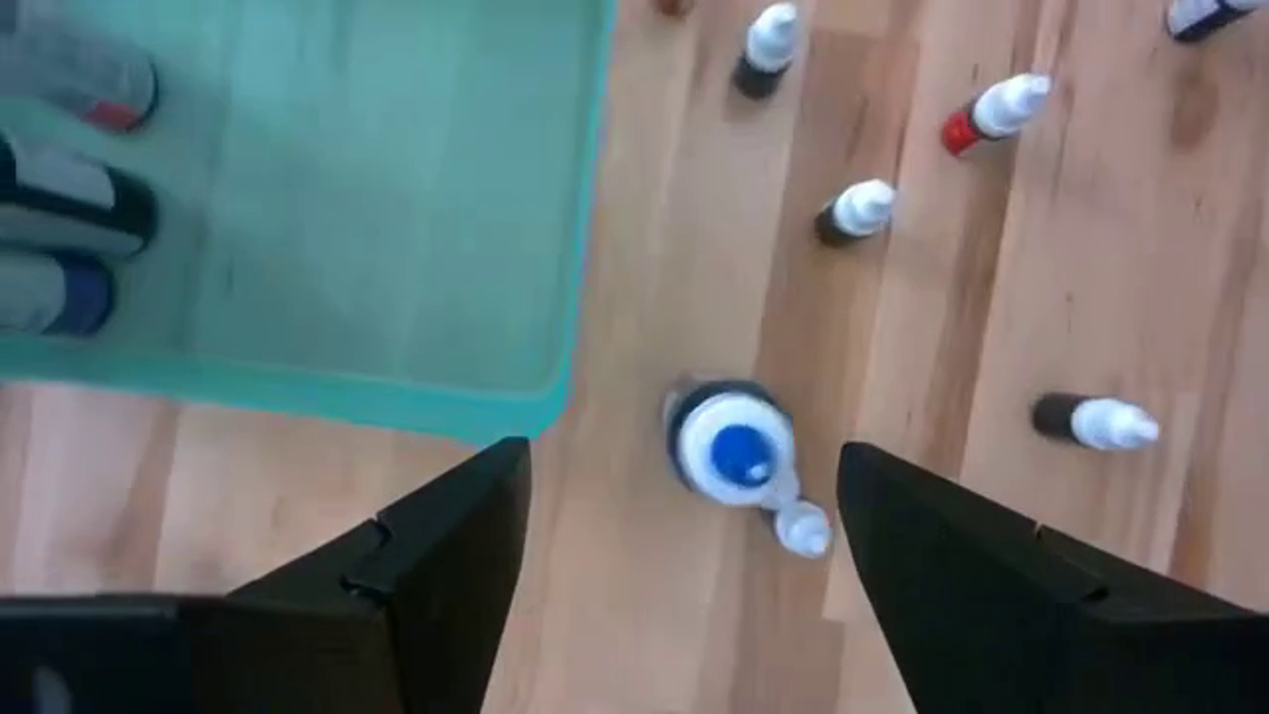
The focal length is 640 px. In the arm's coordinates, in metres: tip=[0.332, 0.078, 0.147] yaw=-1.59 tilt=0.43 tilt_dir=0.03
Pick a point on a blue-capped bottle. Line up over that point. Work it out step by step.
Blue-capped bottle: at (728, 427)
Going straight down, the gripper lands at: (686, 457)
Error right in the image ≈ 0.011 m
Error up in the image ≈ 0.007 m
Image right, in the arm's axes = (cos(yaw), sin(yaw)) = (cos(-1.59), sin(-1.59)) = (-0.019, -1.000)
Image up, in the arm's axes = (-sin(yaw), cos(yaw)) = (1.000, -0.019)
Move = error right * image right + error up * image up = 0.011 * (-0.019, -1.000) + 0.007 * (1.000, -0.019) = (0.007, -0.011) m
Goal = tip + move = (0.332, 0.078) + (0.007, -0.011) = (0.339, 0.067) m
Distance to move = sqrt(0.007^2 + (-0.011)^2) = 0.013 m
Lined up to begin with (within 0.02 m)? 0.013 < 0.02, so yes
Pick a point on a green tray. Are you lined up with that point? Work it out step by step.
Green tray: at (363, 149)
Going straight down, the gripper lands at: (686, 457)
Error right in the image ≈ -0.124 m
Error up in the image ≈ 0.117 m
Image right, in the arm's axes = (cos(yaw), sin(yaw)) = (cos(-1.59), sin(-1.59)) = (-0.019, -1.000)
Image up, in the arm's axes = (-sin(yaw), cos(yaw)) = (1.000, -0.019)
Move = error right * image right + error up * image up = -0.124 * (-0.019, -1.000) + 0.117 * (1.000, -0.019) = (0.119, 0.122) m
Goal = tip + move = (0.332, 0.078) + (0.119, 0.122) = (0.451, 0.200) m
Distance to move = sqrt(0.119^2 + 0.122^2) = 0.170 m
Lined up (within 0.02 m)? 0.170 >= 0.02, so no
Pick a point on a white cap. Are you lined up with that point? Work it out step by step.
White cap: at (1012, 102)
Going straight down, the gripper lands at: (686, 457)
Error right in the image ≈ 0.113 m
Error up in the image ≈ 0.114 m
Image right, in the arm's axes = (cos(yaw), sin(yaw)) = (cos(-1.59), sin(-1.59)) = (-0.019, -1.000)
Image up, in the arm's axes = (-sin(yaw), cos(yaw)) = (1.000, -0.019)
Move = error right * image right + error up * image up = 0.113 * (-0.019, -1.000) + 0.114 * (1.000, -0.019) = (0.112, -0.115) m
Goal = tip + move = (0.332, 0.078) + (0.112, -0.115) = (0.444, -0.037) m
Distance to move = sqrt(0.112^2 + (-0.115)^2) = 0.161 m
Lined up (within 0.02 m)? 0.161 >= 0.02, so no
